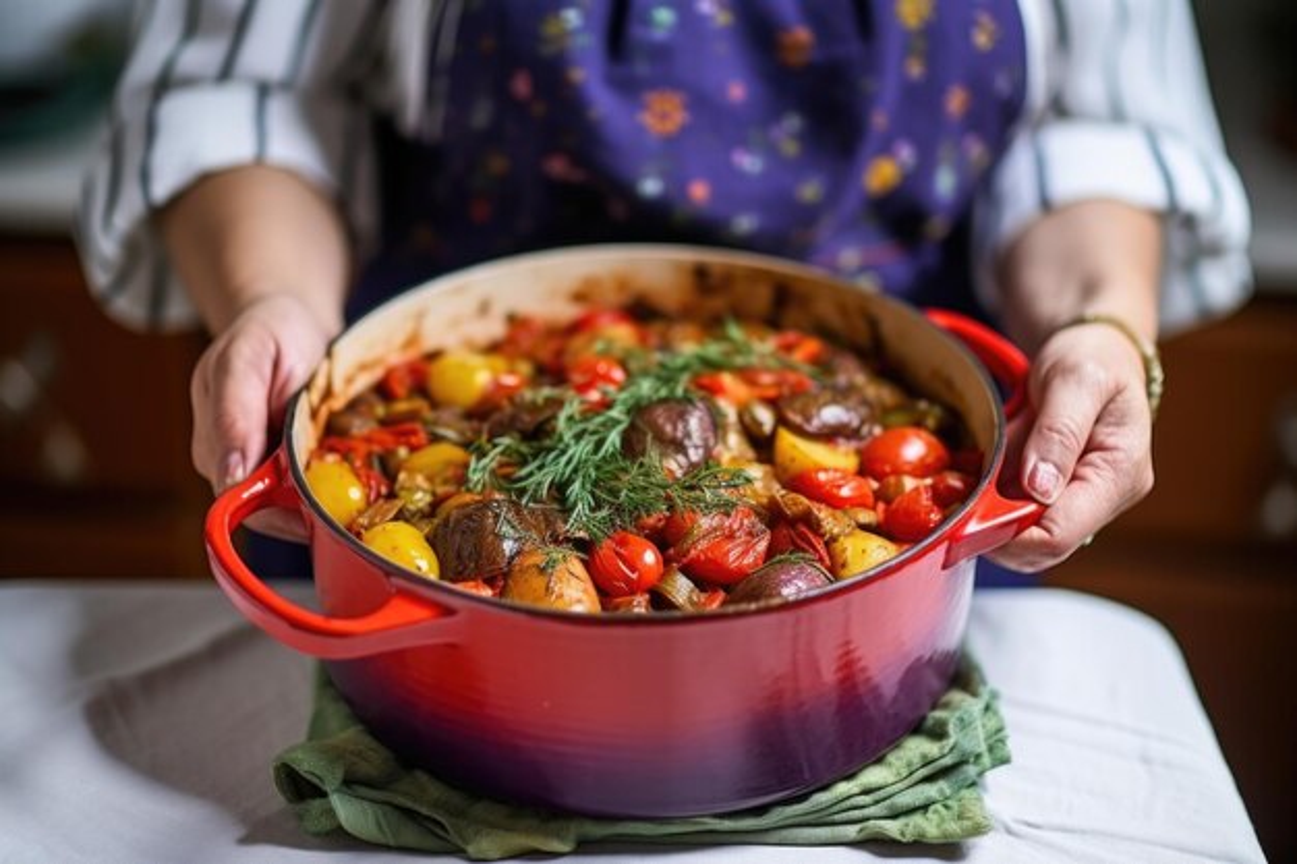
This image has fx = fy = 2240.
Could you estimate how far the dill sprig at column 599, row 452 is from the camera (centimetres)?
96.1 cm
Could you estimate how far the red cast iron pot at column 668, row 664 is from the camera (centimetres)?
83.4 cm
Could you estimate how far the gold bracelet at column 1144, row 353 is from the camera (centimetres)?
102.7 cm
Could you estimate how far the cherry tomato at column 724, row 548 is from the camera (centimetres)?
90.7 cm
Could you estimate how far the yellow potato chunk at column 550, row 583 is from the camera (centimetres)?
88.0 cm
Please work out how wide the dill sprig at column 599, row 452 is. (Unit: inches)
2.4 in
